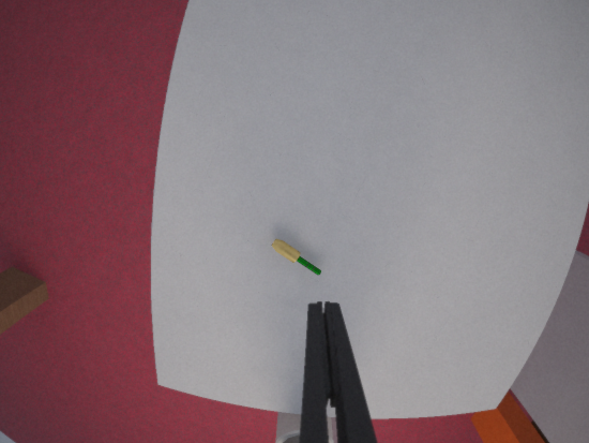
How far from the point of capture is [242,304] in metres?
0.32

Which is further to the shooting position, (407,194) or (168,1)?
(168,1)

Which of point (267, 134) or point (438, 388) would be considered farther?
point (438, 388)

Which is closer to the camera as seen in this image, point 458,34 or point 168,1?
point 458,34

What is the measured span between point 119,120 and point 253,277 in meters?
1.21

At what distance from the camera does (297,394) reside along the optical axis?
359 millimetres

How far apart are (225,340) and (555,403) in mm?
1487

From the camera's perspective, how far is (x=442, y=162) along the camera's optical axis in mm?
282

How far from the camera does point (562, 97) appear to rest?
0.25 m

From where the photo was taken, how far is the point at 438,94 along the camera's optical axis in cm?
26.5

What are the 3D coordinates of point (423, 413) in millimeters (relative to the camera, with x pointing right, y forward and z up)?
(206, 374, -307)

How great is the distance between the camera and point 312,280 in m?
0.32

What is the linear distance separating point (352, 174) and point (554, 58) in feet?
1.10

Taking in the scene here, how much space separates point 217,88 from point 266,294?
22.4 centimetres

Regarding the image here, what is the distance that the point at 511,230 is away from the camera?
0.981ft

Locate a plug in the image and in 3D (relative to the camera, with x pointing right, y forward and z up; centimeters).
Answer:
(292, 254), at (-0.2, 29.5, -3.3)

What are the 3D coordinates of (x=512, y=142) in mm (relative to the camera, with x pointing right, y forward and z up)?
(256, 273, 92)

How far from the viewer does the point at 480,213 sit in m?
0.29
